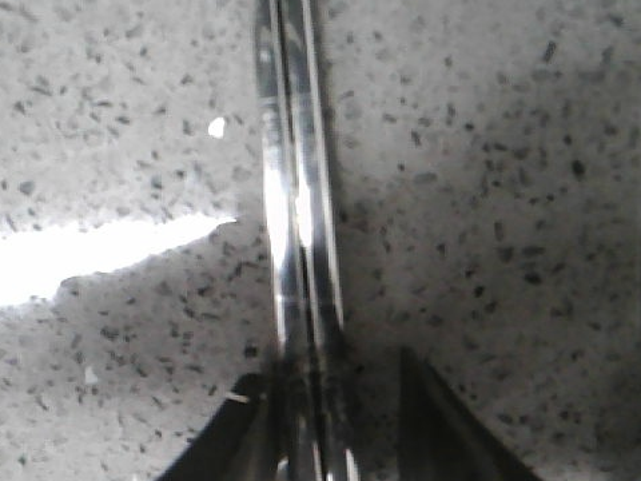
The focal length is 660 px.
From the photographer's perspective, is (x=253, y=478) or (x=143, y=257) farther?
(x=143, y=257)

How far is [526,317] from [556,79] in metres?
0.043

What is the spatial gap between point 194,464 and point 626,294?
0.083 m

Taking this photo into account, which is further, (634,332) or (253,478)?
(634,332)

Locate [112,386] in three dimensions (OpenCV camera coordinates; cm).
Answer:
(-3.9, 2.7, 12.4)

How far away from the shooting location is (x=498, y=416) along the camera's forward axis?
127 millimetres

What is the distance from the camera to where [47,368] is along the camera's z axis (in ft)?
0.404

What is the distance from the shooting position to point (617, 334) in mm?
122

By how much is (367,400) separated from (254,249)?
0.036m

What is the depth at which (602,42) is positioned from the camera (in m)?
0.110

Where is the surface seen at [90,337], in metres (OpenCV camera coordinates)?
(-0.042, 0.018, 0.122)

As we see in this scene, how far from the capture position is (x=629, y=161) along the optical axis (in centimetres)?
11.5

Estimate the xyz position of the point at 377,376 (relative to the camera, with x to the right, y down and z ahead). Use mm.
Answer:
(11, 26, 124)

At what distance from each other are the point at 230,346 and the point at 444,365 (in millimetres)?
40

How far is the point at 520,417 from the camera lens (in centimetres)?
12.7

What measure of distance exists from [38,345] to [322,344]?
52 mm

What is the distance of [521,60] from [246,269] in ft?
0.195

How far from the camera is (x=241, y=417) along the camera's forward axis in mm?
94

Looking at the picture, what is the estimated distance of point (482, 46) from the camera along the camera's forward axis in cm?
11.0

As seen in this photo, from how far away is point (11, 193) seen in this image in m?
0.115
